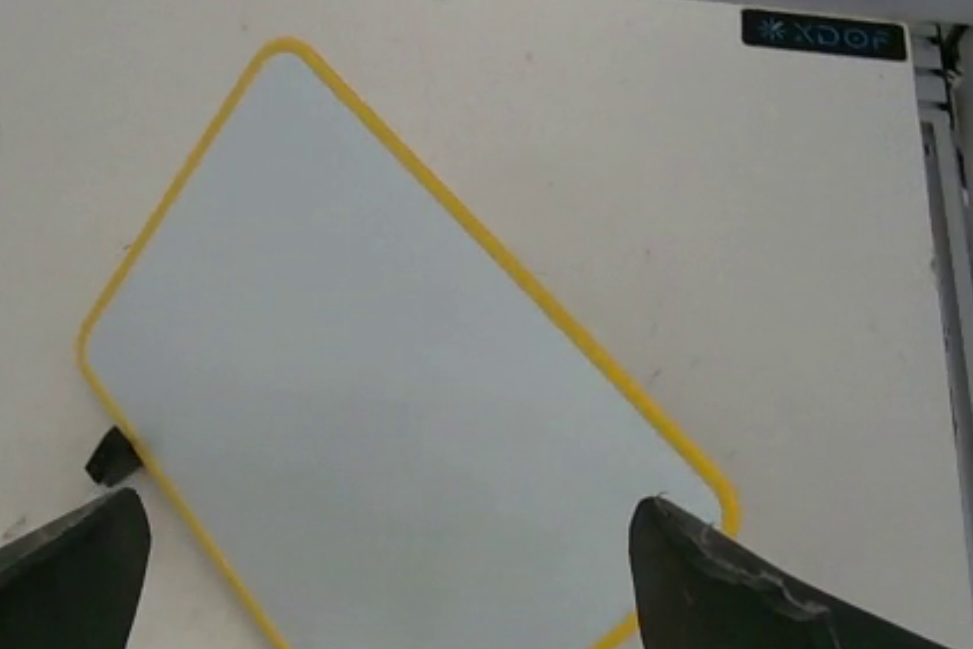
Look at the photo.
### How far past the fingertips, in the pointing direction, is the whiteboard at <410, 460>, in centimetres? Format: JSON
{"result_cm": 15.6}

